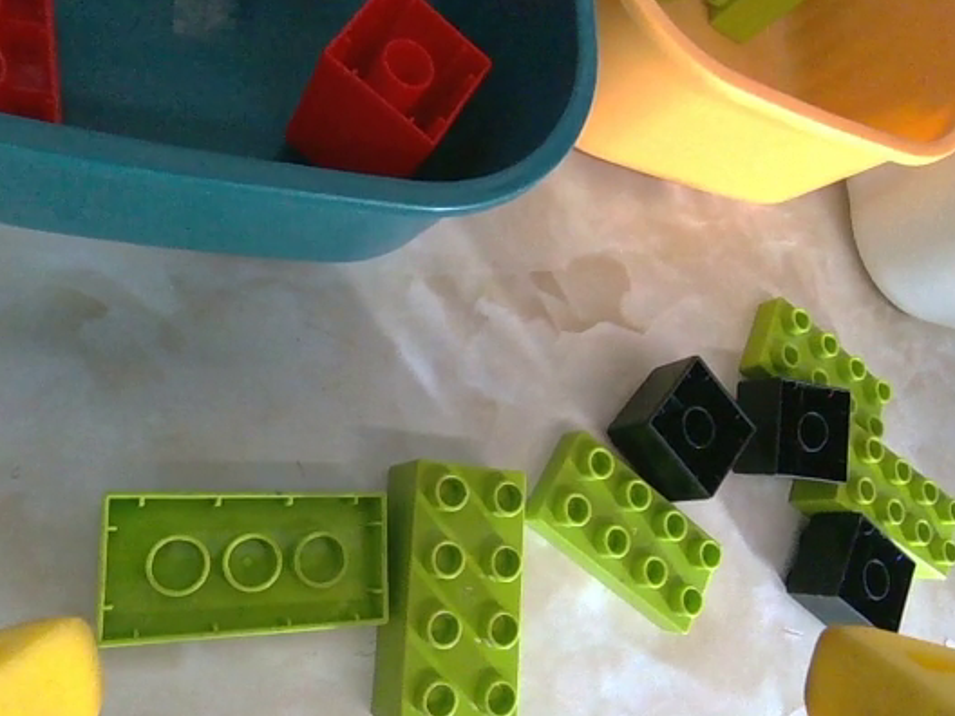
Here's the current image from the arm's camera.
**Question:** Which direction of camera yaw, left or right, would take the green brick at (196, 565) farther from the middle of the image?
**Answer:** right

**Question:** If the lime brick at (449, 642) and the green brick at (196, 565) were both pushed leftward across the camera's view, which of the lime brick at (449, 642) or the green brick at (196, 565) would be in the lead?
**Answer:** the green brick

